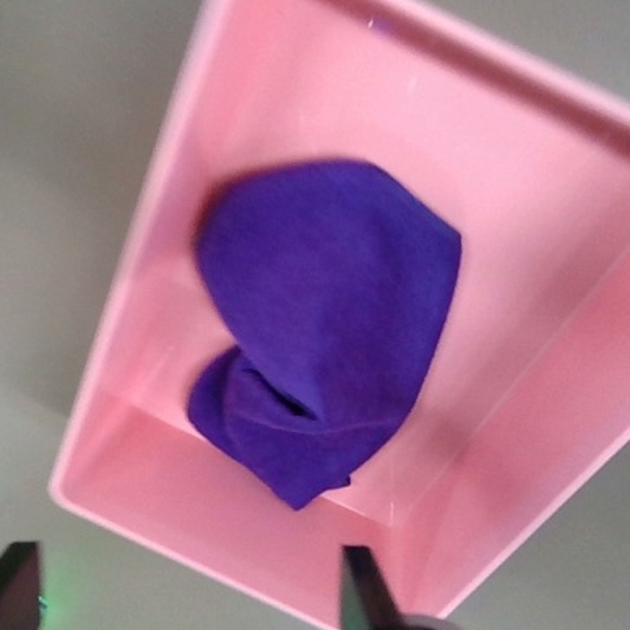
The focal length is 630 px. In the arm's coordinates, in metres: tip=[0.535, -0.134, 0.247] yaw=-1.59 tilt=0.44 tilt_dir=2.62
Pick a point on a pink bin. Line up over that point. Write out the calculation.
Pink bin: at (603, 223)
Where the gripper would land: (300, 259)
Error right in the image ≈ 0.158 m
Error up in the image ≈ 0.025 m
Image right, in the arm's axes = (cos(yaw), sin(yaw)) = (cos(-1.59), sin(-1.59)) = (-0.019, -1.000)
Image up, in the arm's axes = (-sin(yaw), cos(yaw)) = (1.000, -0.019)
Move = error right × image right + error up × image up = 0.158 × (-0.019, -1.000) + 0.025 × (1.000, -0.019) = (0.022, -0.158) m
New position = tip + move = (0.535, -0.134) + (0.022, -0.158) = (0.557, -0.292) m
Length of the move = √(0.022² + (-0.158)²) = 0.160 m
Lined up before moving (within 0.02 m)? 0.160 ≥ 0.02, so no
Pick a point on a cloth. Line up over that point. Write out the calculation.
Cloth: at (328, 271)
Where the gripper would land: (300, 259)
Error right in the image ≈ 0.016 m
Error up in the image ≈ -0.006 m
Image right, in the arm's axes = (cos(yaw), sin(yaw)) = (cos(-1.59), sin(-1.59)) = (-0.019, -1.000)
Image up, in the arm's axes = (-sin(yaw), cos(yaw)) = (1.000, -0.019)
Move = error right × image right + error up × image up = 0.016 × (-0.019, -1.000) + (-0.006) × (1.000, -0.019) = (-0.006, -0.016) m
New position = tip + move = (0.535, -0.134) + (-0.006, -0.016) = (0.529, -0.150) m
Length of the move = √((-0.006)² + (-0.016)²) = 0.017 m
Lined up before moving (within 0.02 m)? 0.017 < 0.02, so yes
